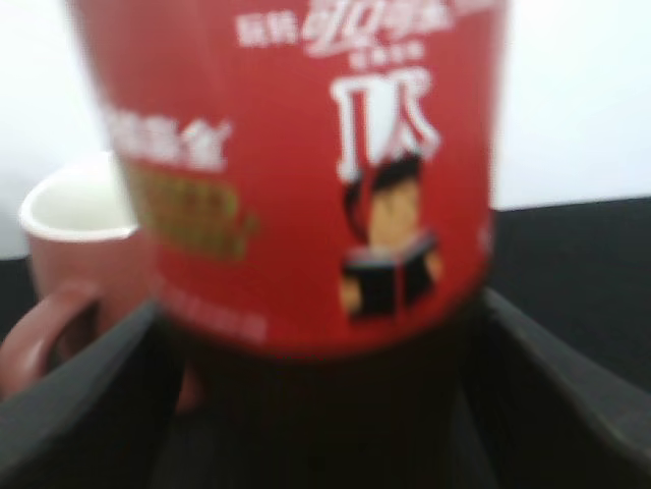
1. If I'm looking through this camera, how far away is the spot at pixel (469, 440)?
The distance between the lens and the spot at pixel (469, 440) is 21.7 centimeters.
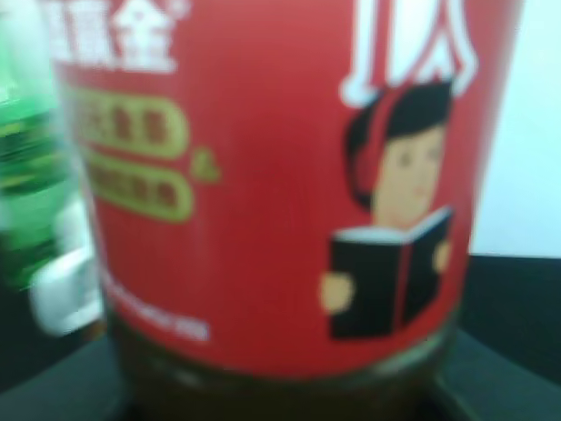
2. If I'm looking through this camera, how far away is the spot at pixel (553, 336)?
The distance between the lens and the spot at pixel (553, 336) is 38.7 centimeters.
